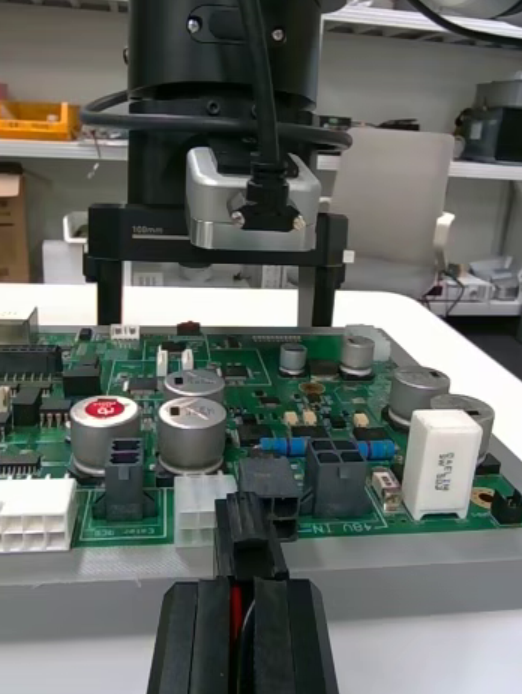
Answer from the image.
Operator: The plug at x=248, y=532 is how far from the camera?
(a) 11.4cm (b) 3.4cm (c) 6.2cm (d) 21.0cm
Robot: a
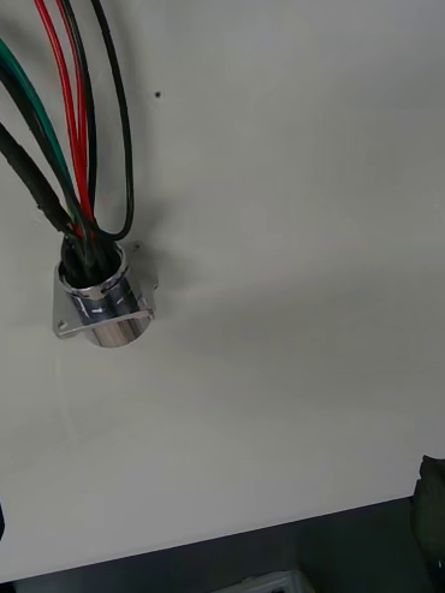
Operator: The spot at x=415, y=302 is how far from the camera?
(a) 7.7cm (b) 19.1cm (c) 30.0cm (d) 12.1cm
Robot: b
